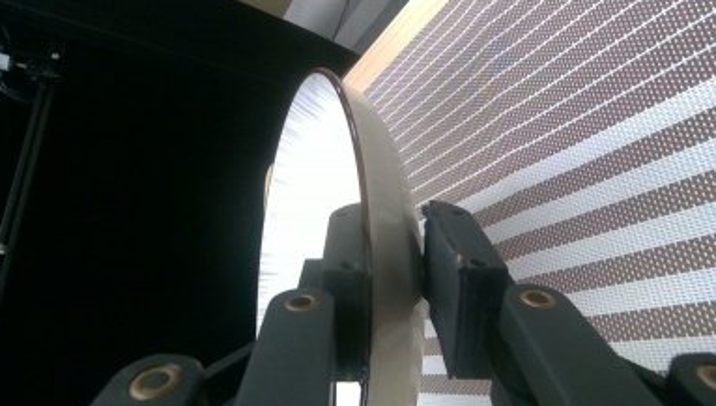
Operator: What depth would a depth sensor at the camera report for the spot at [197, 15]? Answer in a sentence.
Robot: From where the picture was taken, the spot at [197, 15] is about 1204 mm away.
Operator: Roughly how far is the spot at [19, 32] from the spot at [711, 34] in the actual scene? Answer in a sentence.
Robot: The estimated distance from the spot at [711, 34] to the spot at [19, 32] is 1489 mm.
Operator: Of the spot at [19, 32] and the spot at [711, 34], which lies nearer to the camera? Answer in a sentence.
Robot: Between the spot at [19, 32] and the spot at [711, 34], the lens is nearest to the spot at [711, 34].
